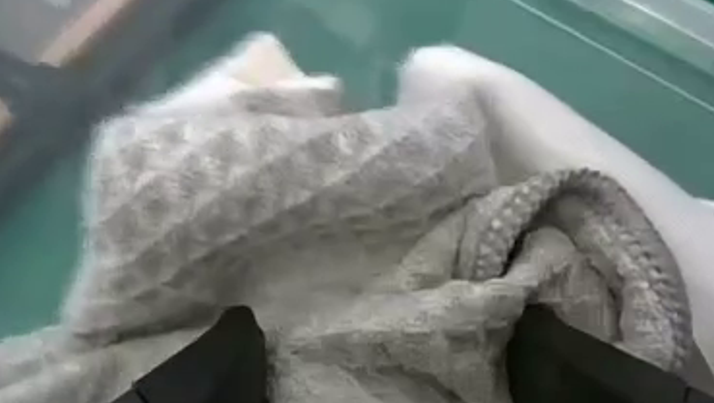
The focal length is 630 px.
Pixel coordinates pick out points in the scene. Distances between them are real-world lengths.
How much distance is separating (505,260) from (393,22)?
187mm

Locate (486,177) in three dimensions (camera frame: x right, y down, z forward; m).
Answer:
(0.022, -0.004, 0.108)

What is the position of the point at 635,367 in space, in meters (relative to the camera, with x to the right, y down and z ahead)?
(0.036, 0.021, 0.081)

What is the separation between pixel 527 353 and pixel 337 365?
0.096 ft

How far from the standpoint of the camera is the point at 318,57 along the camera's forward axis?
0.266 metres

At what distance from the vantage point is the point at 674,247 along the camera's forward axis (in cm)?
10.4

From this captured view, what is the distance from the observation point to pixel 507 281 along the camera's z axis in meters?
0.098

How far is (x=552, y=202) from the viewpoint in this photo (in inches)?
4.07

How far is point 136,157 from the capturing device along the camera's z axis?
0.338 ft

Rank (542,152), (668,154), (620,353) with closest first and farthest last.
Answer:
(620,353), (542,152), (668,154)

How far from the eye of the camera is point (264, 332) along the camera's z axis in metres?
0.103

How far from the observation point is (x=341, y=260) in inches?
4.12

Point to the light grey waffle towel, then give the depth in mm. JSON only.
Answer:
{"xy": [378, 400], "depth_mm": 96}

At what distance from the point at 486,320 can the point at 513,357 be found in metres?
0.010

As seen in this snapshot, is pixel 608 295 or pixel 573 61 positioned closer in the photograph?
pixel 608 295

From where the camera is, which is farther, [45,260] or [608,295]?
[45,260]

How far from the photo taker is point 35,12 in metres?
0.285

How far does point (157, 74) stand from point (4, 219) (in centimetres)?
9.0
